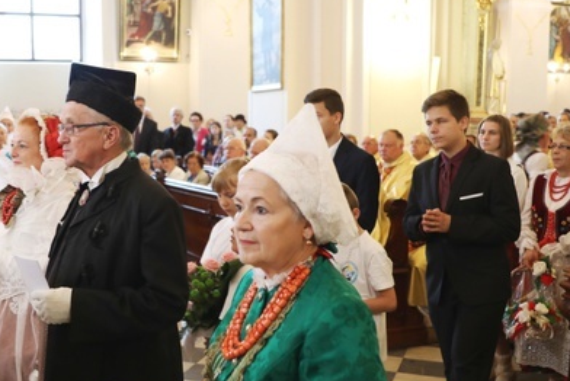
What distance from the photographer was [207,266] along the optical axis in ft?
9.74

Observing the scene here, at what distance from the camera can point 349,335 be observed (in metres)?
1.51

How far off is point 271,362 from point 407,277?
4321mm

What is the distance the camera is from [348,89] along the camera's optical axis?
1073cm

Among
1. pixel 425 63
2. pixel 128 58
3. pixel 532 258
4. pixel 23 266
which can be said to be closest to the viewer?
pixel 23 266

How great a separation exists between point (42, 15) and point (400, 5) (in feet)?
30.0

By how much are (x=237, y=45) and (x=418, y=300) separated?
39.5 feet

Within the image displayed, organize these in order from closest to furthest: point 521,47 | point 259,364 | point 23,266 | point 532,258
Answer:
point 259,364 → point 23,266 → point 532,258 → point 521,47

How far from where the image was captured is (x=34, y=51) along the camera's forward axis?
16.3 m

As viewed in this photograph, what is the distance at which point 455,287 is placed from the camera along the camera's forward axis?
3359mm

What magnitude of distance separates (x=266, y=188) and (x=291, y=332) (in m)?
0.31

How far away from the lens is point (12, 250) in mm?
2821

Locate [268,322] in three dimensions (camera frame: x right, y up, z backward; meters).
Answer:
(-0.04, -0.29, -1.61)

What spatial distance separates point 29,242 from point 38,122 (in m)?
0.52

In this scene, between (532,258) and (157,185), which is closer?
(157,185)

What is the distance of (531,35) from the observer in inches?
816

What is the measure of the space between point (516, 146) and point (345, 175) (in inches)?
79.2

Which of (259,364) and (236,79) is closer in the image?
(259,364)

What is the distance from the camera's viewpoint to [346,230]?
1647 millimetres

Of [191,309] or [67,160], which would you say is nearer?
[67,160]

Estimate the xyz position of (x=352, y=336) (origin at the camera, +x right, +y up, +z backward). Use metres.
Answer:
(0.14, -0.30, -1.51)

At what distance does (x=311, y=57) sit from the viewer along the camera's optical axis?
35.7 feet

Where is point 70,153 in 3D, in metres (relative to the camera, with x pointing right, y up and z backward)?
(-0.72, 0.13, -2.42)
